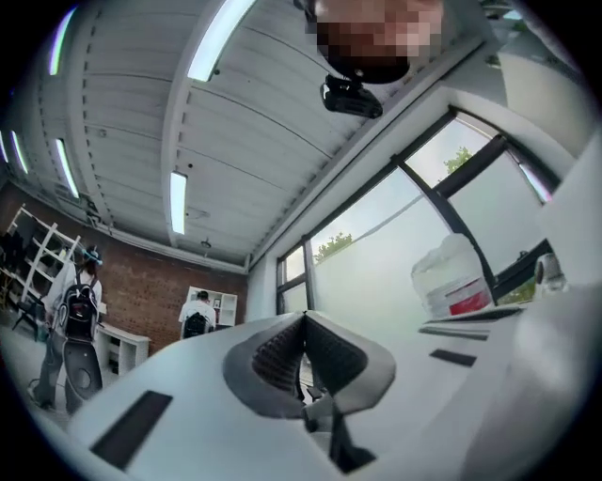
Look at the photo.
Measured from the camera, point <372, 288> is 1.25 m away.
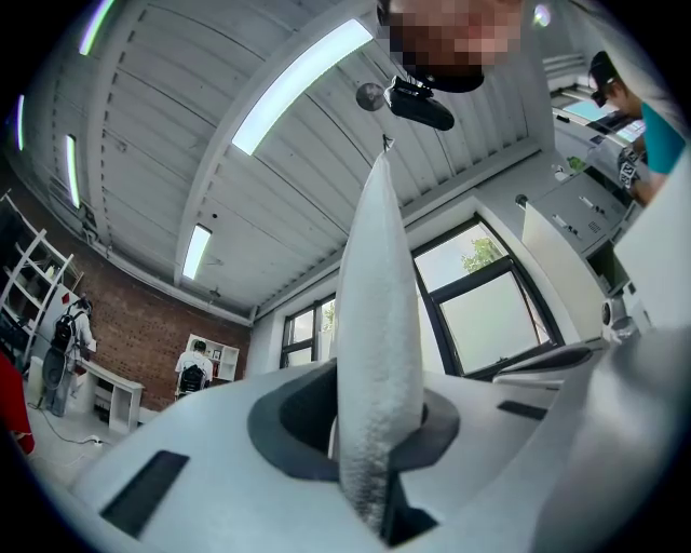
Measured from the camera, point <285, 146> is 1.15 m away.
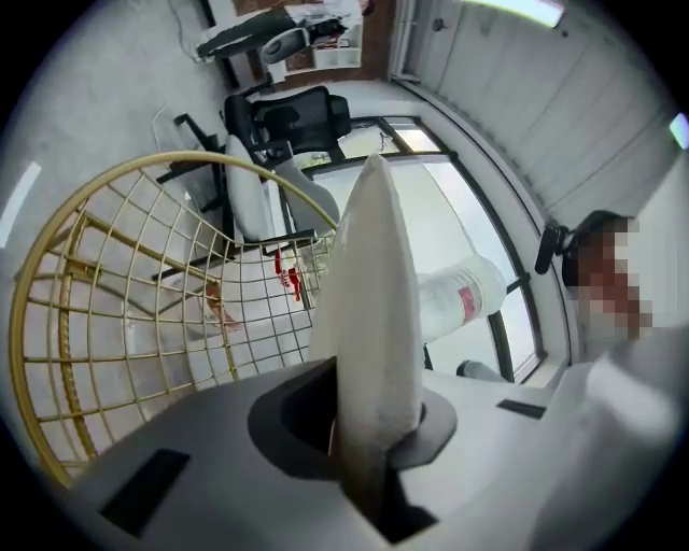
Measured from the camera, point <433, 197> is 1.43 m away.
